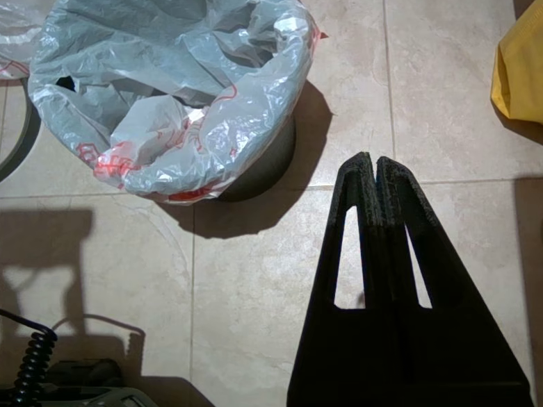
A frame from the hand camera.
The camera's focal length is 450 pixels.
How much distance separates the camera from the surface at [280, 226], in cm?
67.2 cm
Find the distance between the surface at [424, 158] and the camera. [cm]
65.1 cm
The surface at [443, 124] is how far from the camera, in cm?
65.3 cm
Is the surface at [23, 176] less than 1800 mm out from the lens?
Yes
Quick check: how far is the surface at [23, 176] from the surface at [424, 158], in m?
0.618 m
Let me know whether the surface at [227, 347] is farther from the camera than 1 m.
No
